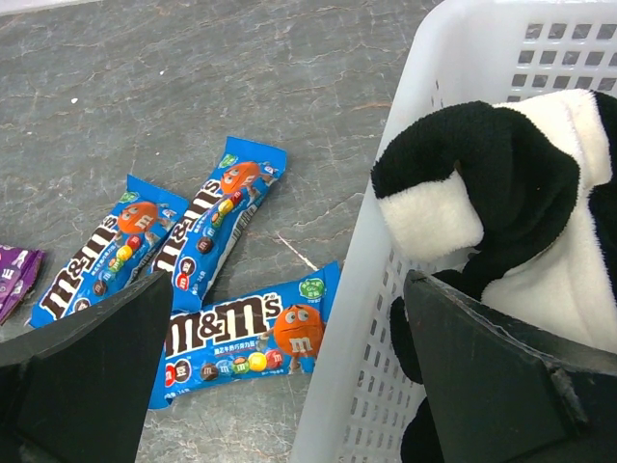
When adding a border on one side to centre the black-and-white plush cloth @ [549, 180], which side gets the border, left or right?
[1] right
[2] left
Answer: 1
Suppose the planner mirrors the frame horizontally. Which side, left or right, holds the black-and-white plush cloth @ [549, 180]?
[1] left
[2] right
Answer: 1
